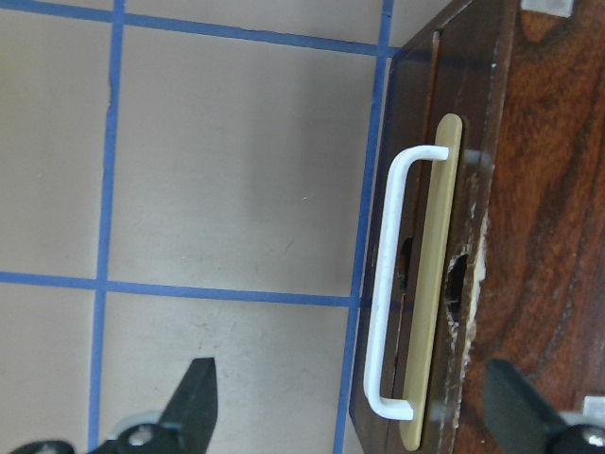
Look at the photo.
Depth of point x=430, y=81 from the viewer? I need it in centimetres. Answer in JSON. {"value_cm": 30.0}
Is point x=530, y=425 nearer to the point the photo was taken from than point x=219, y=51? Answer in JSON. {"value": true}
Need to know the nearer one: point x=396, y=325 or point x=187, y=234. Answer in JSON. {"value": "point x=396, y=325"}
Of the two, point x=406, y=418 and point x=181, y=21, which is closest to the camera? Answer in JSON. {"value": "point x=406, y=418"}
